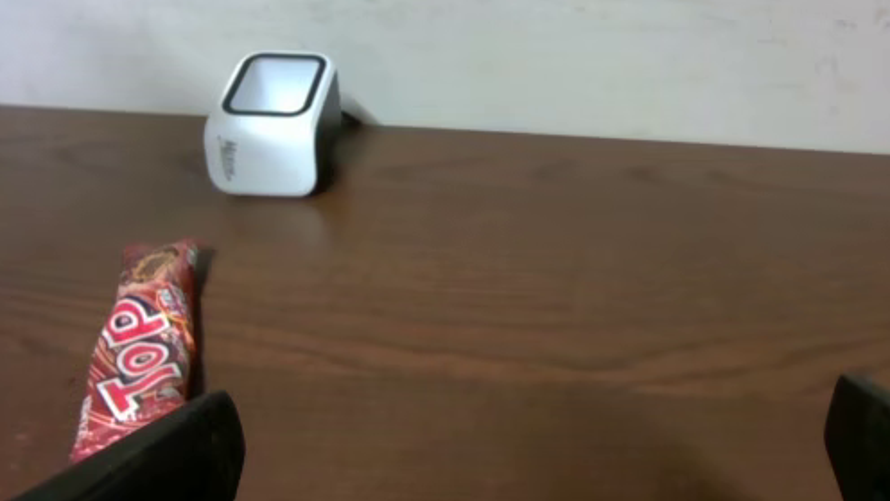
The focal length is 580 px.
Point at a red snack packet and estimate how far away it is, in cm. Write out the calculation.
Position in the image: (146, 347)
Edges: (98, 343), (191, 364)
Apparent size = √((191 - 98)² + (364 - 343)²) = 95 px
Real size ≈ 4.9 cm
Depth = focal length · real size / apparent size = 580 · 4.9 / 95 = 29.9 cm
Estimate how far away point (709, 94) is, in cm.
58.6
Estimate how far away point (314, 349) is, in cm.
33.2
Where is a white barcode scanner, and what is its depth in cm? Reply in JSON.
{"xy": [273, 119], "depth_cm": 45.7}
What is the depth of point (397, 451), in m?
0.277
